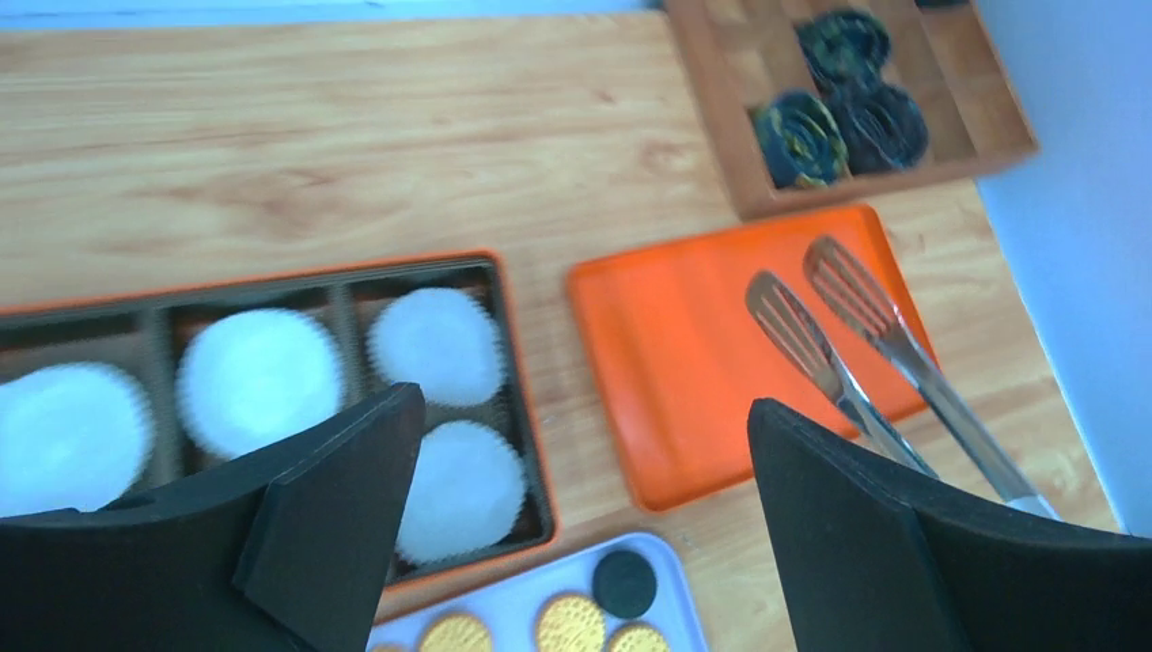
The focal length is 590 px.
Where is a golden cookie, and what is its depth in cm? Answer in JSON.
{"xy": [569, 624], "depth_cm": 39.3}
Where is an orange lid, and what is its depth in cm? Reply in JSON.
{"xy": [685, 359], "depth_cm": 48.0}
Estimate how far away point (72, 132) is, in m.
0.393
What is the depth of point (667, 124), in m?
0.533
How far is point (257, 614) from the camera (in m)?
0.077
